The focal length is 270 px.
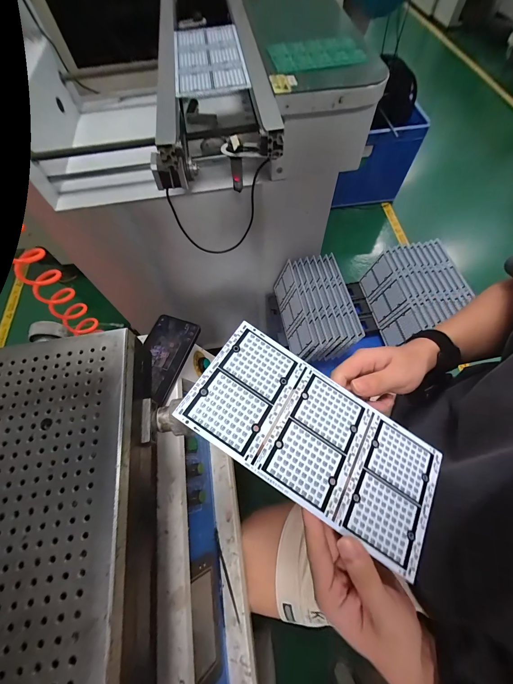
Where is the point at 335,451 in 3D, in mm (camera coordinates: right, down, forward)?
(74, 102, 254)

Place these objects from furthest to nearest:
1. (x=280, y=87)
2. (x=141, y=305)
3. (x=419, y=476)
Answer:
(x=141, y=305) → (x=280, y=87) → (x=419, y=476)

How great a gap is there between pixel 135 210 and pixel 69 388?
1.538 feet

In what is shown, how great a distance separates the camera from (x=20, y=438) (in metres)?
0.213

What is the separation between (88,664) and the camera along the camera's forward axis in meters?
0.155

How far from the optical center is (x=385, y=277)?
0.676 m

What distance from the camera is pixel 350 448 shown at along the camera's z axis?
25.9 cm

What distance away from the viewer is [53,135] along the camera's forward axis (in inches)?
21.91

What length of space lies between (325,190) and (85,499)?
24.36 inches

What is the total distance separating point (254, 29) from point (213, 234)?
0.357 metres

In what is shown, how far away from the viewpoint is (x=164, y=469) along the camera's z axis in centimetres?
36.9

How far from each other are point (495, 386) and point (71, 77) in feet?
3.238

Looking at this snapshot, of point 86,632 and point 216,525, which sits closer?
point 86,632

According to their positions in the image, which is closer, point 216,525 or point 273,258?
point 216,525

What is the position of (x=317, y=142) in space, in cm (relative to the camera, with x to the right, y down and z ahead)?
(10.6, -34.7, 47.5)

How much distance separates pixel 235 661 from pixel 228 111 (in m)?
0.986

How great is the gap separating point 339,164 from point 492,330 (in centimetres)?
39.3

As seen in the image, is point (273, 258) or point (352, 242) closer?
point (273, 258)

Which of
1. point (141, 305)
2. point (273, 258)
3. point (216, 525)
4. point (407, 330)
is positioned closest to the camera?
point (216, 525)

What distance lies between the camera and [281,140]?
37.7 cm

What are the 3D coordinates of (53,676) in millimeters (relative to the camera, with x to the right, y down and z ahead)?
(-115, 189, 154)

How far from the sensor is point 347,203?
152.1 cm

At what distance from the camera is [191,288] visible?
0.782 metres
